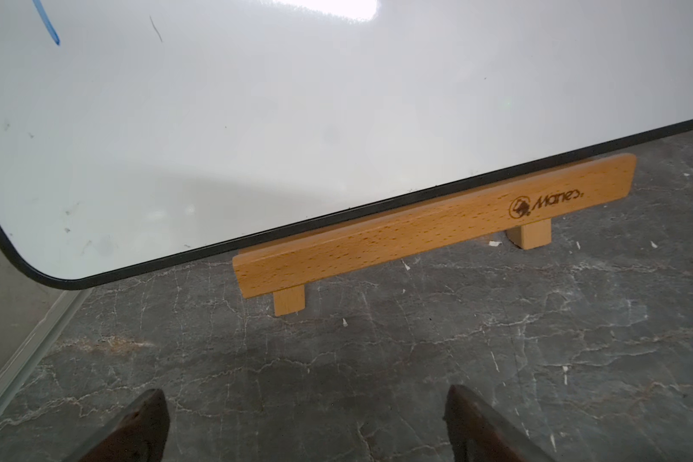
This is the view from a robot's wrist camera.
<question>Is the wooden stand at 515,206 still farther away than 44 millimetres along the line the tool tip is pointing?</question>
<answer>yep</answer>
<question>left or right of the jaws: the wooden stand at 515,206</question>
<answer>right</answer>
